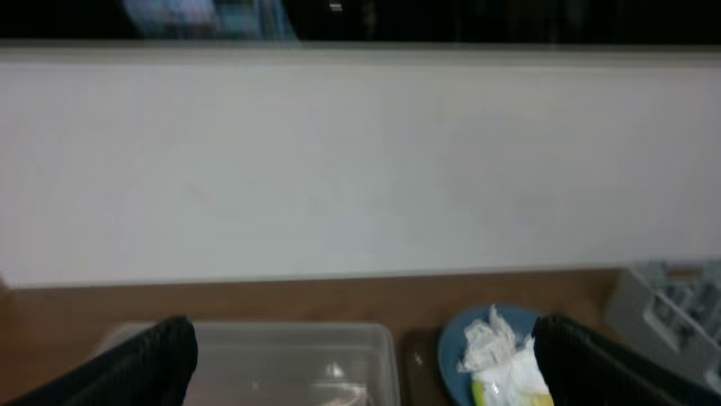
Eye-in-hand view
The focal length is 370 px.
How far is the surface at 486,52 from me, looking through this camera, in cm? About 49.8 centimeters.
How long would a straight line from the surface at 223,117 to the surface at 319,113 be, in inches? Straight line: 5.2 inches.
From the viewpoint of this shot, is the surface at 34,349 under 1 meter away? Yes.
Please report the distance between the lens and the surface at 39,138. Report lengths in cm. Roughly 50.3 centimeters from the viewpoint.
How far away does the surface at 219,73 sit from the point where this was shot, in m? It's 0.480 meters away.
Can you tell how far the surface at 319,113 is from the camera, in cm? About 51.5 centimeters from the camera.
